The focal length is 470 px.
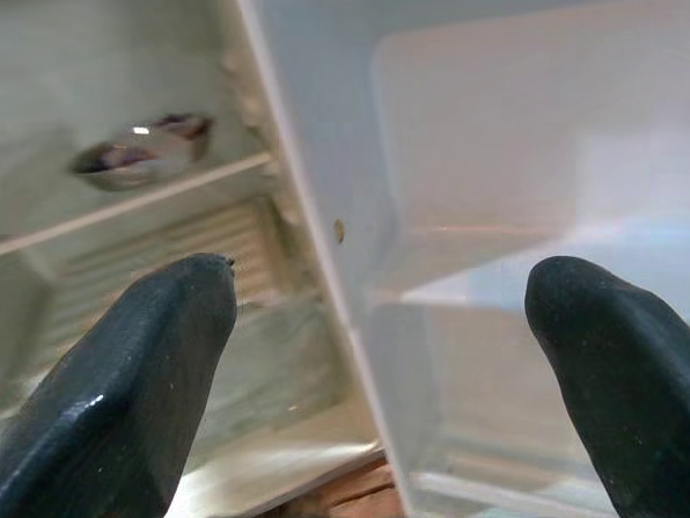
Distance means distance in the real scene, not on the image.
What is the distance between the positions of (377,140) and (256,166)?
0.221m

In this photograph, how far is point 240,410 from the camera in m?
0.669

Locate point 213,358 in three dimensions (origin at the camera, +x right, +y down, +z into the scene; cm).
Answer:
(-2.6, 2.0, 9.3)

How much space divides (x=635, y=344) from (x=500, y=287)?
240mm

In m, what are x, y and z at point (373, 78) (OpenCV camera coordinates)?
(0.017, -0.111, 0.287)

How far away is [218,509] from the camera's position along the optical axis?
2.066 feet

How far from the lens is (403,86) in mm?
292

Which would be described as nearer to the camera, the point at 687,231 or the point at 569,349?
the point at 569,349

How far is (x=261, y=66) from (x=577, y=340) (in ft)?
0.692

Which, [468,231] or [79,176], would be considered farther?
[79,176]

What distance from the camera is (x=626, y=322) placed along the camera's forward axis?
70 millimetres

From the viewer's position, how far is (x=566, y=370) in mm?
90

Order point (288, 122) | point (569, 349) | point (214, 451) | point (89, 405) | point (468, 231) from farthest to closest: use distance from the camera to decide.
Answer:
point (214, 451)
point (468, 231)
point (288, 122)
point (569, 349)
point (89, 405)

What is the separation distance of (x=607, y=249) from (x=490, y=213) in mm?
79

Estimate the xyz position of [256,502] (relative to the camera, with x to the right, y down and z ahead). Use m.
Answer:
(-0.118, 0.325, 0.630)

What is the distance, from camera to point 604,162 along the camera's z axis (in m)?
0.294

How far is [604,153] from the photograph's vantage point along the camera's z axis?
29.1cm

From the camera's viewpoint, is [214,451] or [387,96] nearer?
[387,96]

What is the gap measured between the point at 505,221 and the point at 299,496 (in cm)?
51.9

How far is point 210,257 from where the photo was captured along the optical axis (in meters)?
0.094

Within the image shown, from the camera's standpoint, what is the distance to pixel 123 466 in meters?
0.061

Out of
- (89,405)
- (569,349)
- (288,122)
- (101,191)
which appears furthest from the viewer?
(101,191)

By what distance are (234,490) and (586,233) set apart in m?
0.564
